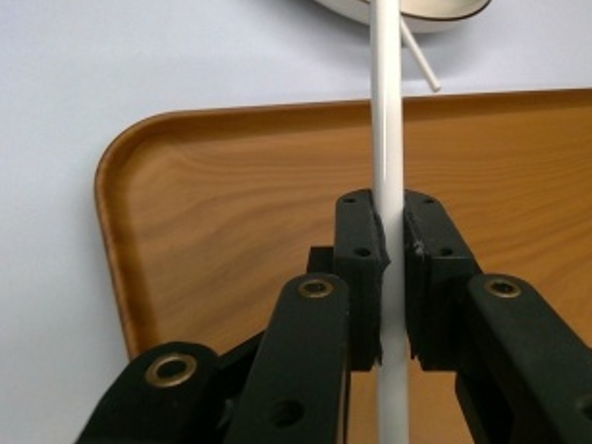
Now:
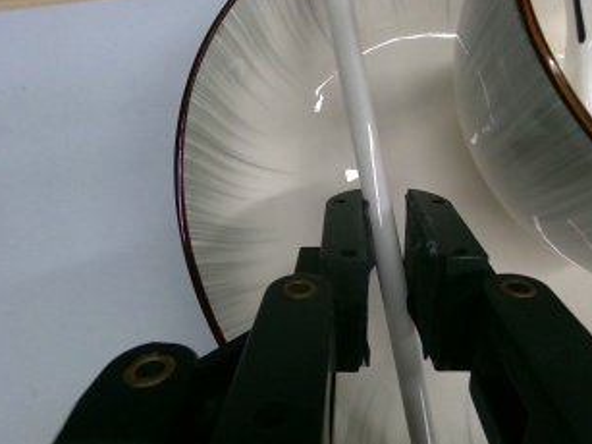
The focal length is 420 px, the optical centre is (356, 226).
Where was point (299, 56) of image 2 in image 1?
out of view
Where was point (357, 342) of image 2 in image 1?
on the gripper
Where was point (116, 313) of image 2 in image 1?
out of view
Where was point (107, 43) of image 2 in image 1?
out of view
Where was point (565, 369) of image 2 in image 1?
on the gripper
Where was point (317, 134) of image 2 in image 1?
out of view
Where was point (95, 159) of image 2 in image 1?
out of view
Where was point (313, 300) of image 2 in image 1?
on the gripper
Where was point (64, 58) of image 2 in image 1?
out of view
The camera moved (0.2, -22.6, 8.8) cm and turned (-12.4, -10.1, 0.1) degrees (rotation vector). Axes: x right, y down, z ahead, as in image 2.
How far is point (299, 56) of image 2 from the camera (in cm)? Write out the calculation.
Same point in image 1: out of view, so can't triangulate
Depth by eye ≈ 12.6 cm
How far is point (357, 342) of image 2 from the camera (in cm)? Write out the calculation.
Same point in image 1: it moves with the camera, so can't triangulate
Depth by eye ≈ 7.7 cm
